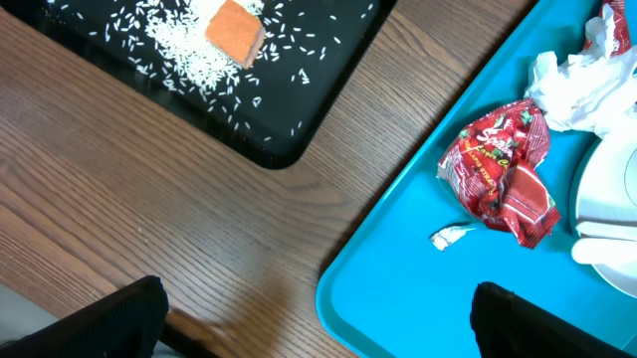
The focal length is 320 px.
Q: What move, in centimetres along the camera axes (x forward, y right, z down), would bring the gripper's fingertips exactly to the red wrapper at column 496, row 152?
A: [17.7, 15.0, -5.7]
